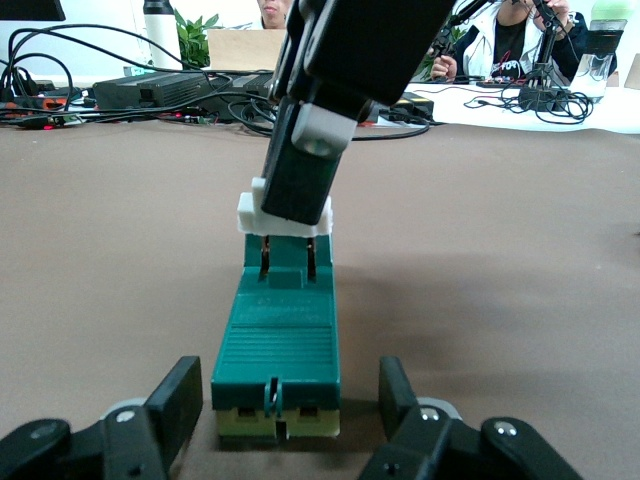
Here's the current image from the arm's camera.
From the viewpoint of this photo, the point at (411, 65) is 5.0 in away.
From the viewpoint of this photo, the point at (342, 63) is 5.0 in away.
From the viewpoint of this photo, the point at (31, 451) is 3.7 in away.
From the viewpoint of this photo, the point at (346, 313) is 8.0 in away.
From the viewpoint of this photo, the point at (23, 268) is 9.4 in away.
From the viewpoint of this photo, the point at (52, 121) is 22.9 in away.
